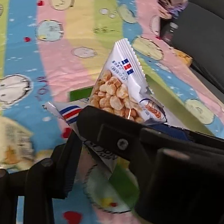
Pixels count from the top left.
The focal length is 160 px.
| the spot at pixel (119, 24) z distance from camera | 61 cm |
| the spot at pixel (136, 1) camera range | 65 cm |
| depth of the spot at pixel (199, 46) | 66 cm |
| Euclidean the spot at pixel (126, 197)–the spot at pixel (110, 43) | 55 cm |
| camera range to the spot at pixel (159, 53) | 70 cm |
